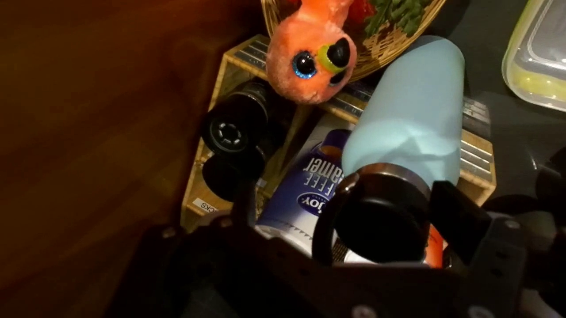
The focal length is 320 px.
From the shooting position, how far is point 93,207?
0.925ft

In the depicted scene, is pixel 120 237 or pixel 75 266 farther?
pixel 120 237

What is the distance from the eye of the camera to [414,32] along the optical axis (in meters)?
0.288

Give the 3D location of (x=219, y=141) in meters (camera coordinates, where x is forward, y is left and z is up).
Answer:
(0.334, 0.066, 0.019)

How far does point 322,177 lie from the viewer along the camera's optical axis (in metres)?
0.323

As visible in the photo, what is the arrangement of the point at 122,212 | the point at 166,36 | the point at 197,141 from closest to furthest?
the point at 166,36, the point at 122,212, the point at 197,141

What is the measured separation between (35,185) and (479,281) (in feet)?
0.817

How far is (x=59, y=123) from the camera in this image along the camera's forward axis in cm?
20.7

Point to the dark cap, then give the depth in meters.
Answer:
(383, 221), 0.151 meters

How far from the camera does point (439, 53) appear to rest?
0.296 m

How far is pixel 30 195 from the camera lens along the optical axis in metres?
0.212

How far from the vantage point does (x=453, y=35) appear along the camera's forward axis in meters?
0.332

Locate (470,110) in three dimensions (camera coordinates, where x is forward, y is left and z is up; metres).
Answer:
(0.361, -0.207, 0.055)

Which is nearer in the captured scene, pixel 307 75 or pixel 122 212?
pixel 307 75

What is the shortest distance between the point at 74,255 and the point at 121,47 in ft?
0.626

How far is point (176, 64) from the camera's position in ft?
0.967

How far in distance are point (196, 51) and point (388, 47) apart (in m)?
0.184

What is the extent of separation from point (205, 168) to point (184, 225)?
0.175 m
